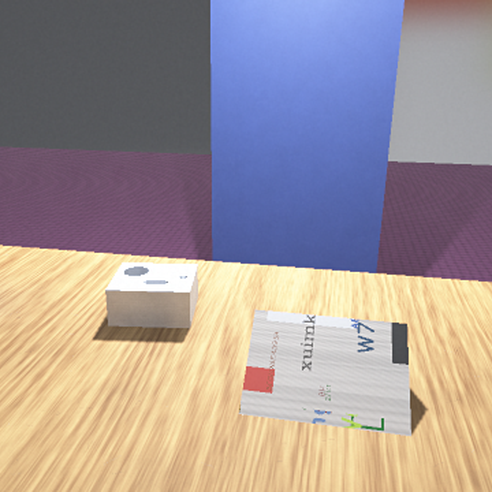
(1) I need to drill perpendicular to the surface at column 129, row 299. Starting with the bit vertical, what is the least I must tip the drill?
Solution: 90°.
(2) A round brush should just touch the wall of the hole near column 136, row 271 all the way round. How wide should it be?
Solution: 27 millimeters.
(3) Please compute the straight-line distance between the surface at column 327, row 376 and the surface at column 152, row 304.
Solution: 186 millimeters.
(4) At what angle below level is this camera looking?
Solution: 20°.
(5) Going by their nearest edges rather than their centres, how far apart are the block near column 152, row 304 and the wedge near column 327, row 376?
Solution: 81 millimeters.
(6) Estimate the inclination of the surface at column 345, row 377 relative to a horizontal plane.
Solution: 33°.
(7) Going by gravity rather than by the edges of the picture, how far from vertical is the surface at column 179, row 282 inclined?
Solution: 89°.
